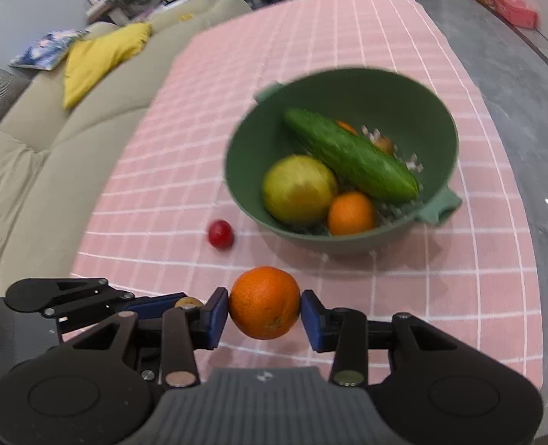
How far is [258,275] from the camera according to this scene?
13.5cm

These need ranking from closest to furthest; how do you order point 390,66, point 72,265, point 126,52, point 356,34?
point 390,66, point 72,265, point 356,34, point 126,52

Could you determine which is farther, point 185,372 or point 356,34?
point 356,34

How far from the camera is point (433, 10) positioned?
1.152 metres

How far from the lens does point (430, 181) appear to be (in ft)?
0.734

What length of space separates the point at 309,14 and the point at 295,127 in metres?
0.521

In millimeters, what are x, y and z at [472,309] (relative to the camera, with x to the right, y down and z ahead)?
(161, 69, 181)

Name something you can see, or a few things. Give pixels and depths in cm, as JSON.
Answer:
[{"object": "smooth green bowl", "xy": [434, 124], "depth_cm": 20.8}, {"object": "bumpy cucumber", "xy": [350, 155], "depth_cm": 21.5}, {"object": "smaller orange", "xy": [352, 213], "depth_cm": 21.6}, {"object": "yellow-green round fruit", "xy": [299, 189], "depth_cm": 23.0}]

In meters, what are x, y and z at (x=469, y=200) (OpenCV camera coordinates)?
(0.186, -0.022, 0.225)

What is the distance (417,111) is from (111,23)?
196.3cm

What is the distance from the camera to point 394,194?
7.65 inches

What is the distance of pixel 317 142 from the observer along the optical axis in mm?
239

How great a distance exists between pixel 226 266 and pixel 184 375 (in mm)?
230

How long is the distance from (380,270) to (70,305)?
0.788ft

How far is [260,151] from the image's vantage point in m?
0.279

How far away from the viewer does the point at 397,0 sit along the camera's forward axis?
48.7 centimetres

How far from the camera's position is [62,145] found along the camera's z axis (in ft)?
2.409

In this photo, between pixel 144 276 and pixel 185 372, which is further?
pixel 144 276
